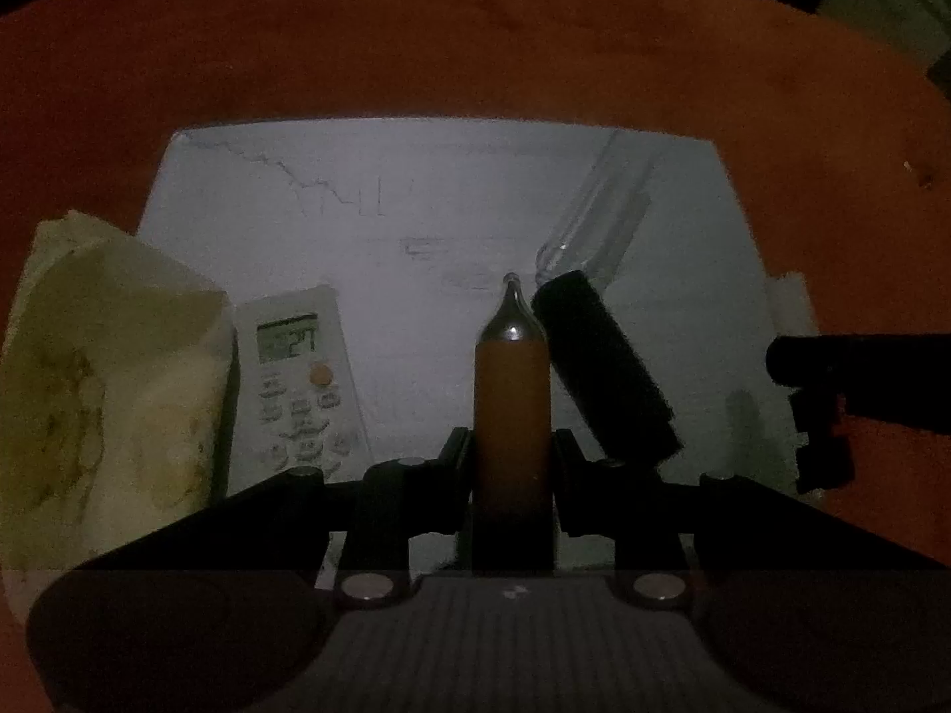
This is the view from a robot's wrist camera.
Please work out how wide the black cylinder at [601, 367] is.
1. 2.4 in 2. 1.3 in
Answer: 2.
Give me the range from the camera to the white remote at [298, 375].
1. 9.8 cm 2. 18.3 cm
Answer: 2.
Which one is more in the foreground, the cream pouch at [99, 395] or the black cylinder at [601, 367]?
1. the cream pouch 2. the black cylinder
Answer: 1.
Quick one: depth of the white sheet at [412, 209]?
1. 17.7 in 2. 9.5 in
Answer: 2.
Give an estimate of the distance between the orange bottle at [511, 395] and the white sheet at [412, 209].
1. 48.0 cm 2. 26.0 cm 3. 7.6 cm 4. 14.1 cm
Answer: 4.
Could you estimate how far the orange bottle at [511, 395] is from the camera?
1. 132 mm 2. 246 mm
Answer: 1.
